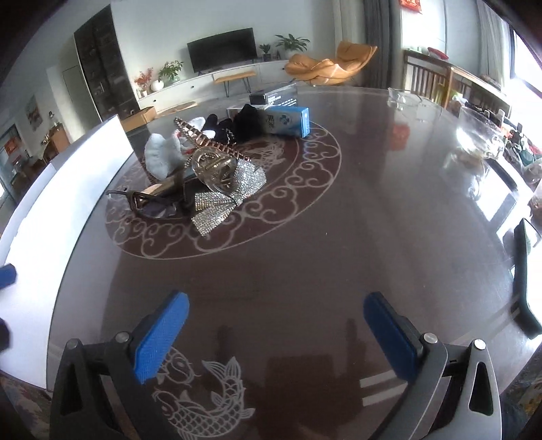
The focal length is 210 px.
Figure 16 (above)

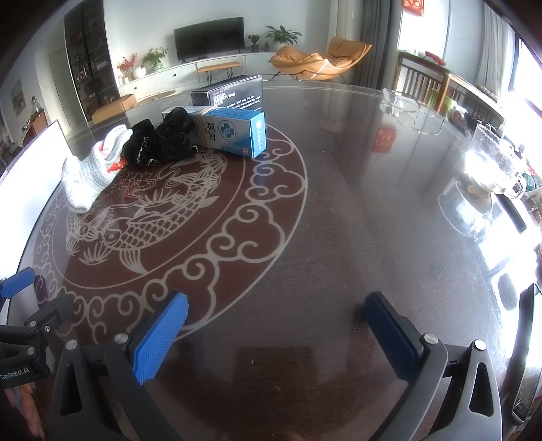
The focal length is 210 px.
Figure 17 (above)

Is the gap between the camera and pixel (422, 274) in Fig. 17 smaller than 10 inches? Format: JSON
{"value": true}
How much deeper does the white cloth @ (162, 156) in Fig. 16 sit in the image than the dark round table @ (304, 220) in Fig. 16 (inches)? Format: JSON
{"value_in": 1.2}
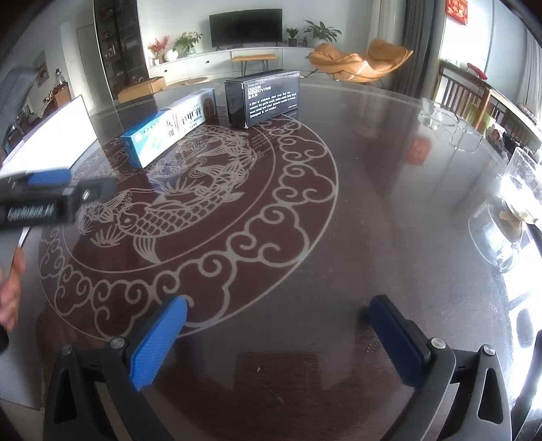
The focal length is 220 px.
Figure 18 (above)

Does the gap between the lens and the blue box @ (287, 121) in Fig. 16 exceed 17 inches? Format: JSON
{"value": false}
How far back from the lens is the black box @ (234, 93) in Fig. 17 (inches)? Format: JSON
{"value_in": 8.9}
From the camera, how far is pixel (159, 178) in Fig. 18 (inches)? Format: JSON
{"value_in": 8.0}
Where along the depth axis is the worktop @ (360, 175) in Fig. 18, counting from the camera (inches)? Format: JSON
{"value_in": 7.7}
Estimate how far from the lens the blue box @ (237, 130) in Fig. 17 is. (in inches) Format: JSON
{"value_in": 7.4}
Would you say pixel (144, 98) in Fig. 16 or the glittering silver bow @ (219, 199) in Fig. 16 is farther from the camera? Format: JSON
{"value": "pixel (144, 98) in Fig. 16"}
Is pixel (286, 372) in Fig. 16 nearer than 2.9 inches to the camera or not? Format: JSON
{"value": false}
